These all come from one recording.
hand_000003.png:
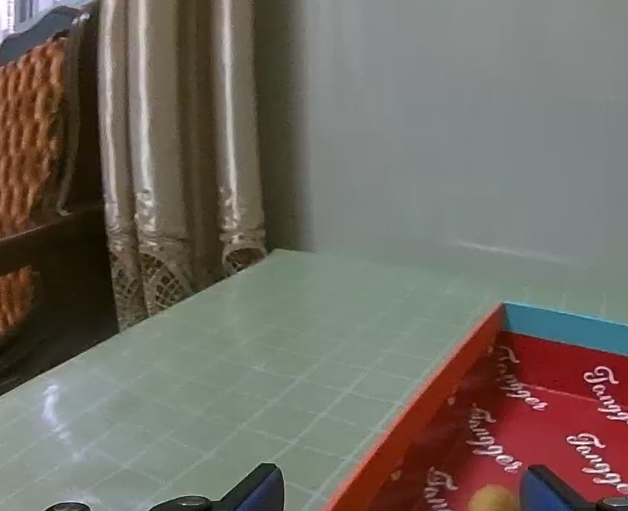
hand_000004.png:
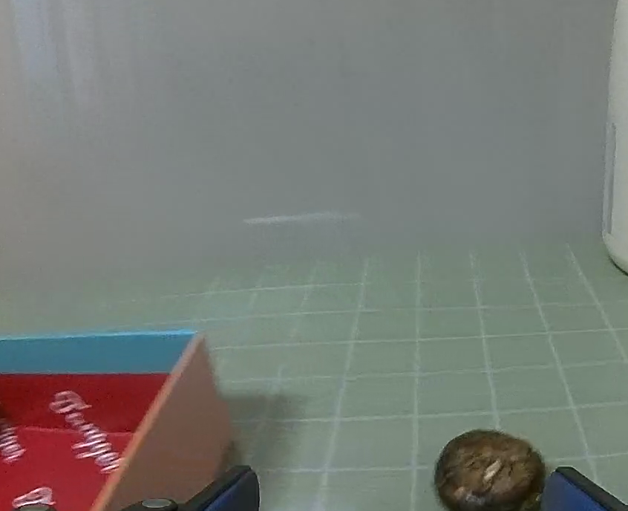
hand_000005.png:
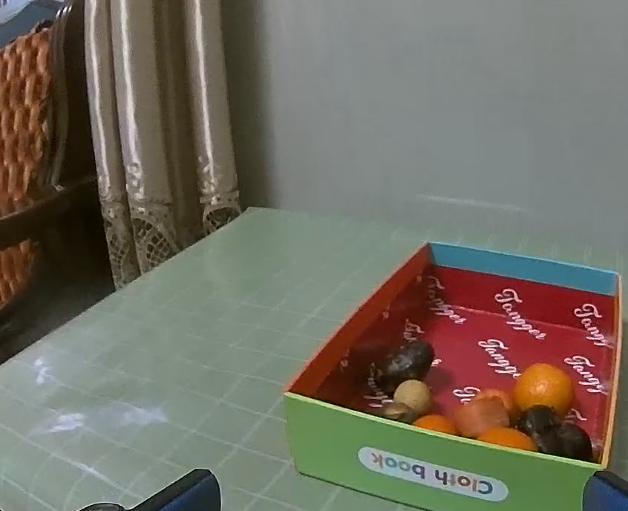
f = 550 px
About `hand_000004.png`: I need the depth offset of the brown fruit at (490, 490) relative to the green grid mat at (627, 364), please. -8.0 cm.
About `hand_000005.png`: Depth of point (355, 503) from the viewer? 27.6 cm.
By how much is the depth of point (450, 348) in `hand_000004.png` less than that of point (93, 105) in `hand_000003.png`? 46.7 cm.
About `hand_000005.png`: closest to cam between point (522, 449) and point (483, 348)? Point (522, 449).
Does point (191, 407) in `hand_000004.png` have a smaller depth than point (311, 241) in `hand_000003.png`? Yes.
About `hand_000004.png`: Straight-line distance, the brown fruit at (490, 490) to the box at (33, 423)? 24.4 cm.
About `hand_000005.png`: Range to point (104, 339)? 47.8 cm.
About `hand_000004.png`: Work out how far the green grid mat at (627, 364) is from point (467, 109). 24.1 cm.
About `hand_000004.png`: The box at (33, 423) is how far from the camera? 27.4 cm.
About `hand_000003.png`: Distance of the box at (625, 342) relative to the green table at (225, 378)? 27.6 cm.
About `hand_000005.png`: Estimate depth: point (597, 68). 56.7 cm.
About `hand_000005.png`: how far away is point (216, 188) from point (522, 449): 65.0 cm.
